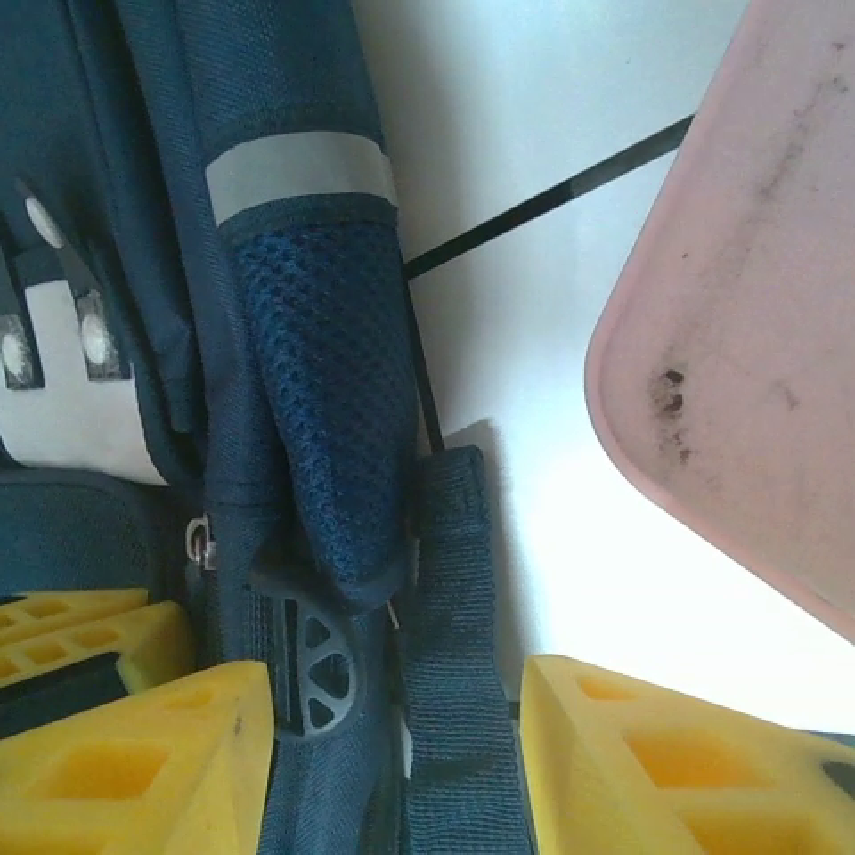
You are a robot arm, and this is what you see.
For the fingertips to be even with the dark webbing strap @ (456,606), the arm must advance five centimetres.
